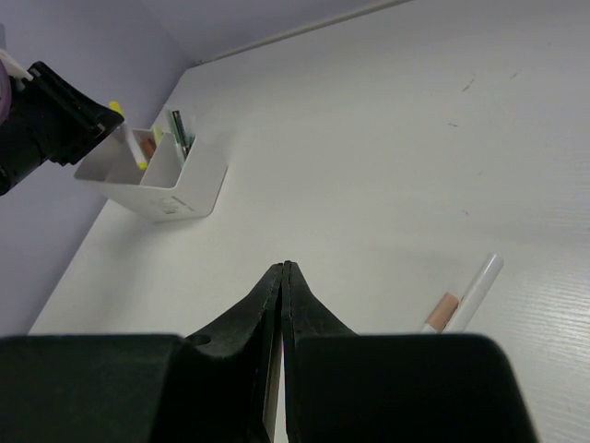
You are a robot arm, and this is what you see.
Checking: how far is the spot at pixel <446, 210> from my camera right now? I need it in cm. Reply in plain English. From the viewpoint of this photo, the spot at pixel <446, 210> is 33.1 centimetres away.
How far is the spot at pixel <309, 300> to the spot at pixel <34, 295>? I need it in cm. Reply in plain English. In the real scene, the spot at pixel <309, 300> and the spot at pixel <34, 295> are separated by 73.8 centimetres, point to point.
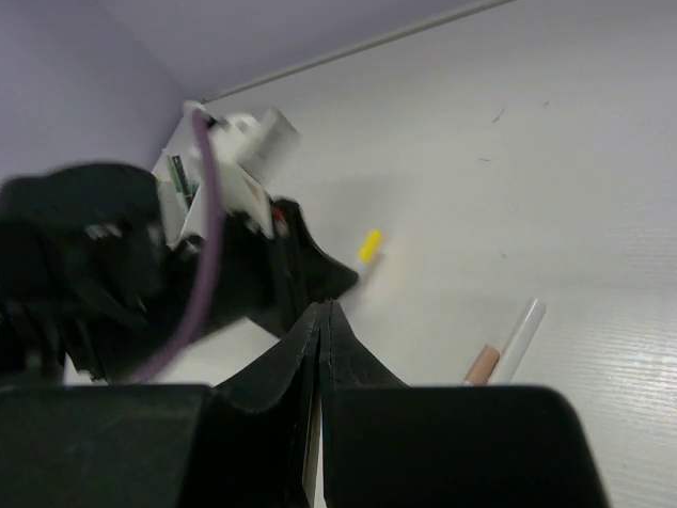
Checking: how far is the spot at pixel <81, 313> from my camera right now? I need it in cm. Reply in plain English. From the viewpoint of this photo, the spot at pixel <81, 313> is 20.4 centimetres away.
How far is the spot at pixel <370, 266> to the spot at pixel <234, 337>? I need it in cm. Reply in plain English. In the real scene, the spot at pixel <370, 266> and the spot at pixel <234, 337> are separated by 16.6 centimetres, point to point.
